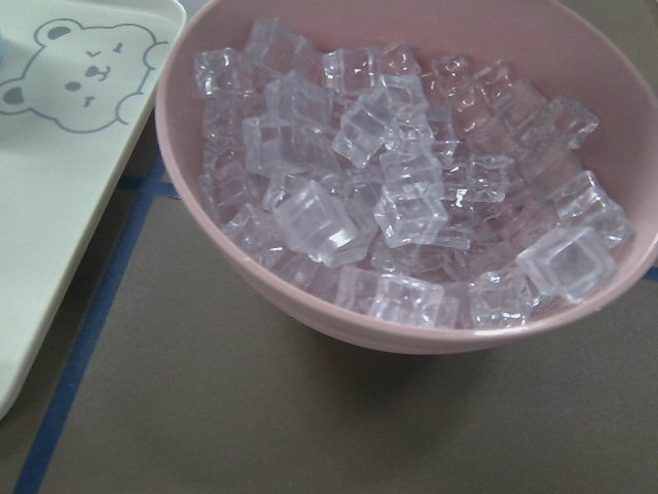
the spot at pixel (565, 204) distance to camera: 21.1 centimetres
measured depth of the spot at pixel (488, 404): 22.6 centimetres
nearest to cam (the spot at pixel (109, 47)|the spot at pixel (316, 71)): the spot at pixel (316, 71)
more distant of the spot at pixel (593, 462) / the spot at pixel (620, 323): the spot at pixel (620, 323)
the spot at pixel (370, 63) distance to camera: 24.4 centimetres
